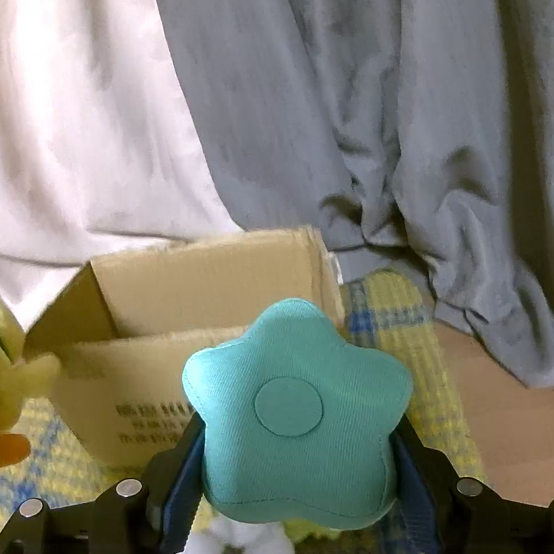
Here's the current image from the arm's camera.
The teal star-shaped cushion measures 63 millimeters across.
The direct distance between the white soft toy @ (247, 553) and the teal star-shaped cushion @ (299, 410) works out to 176 millimeters.
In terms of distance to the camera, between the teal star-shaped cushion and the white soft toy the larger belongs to the white soft toy.
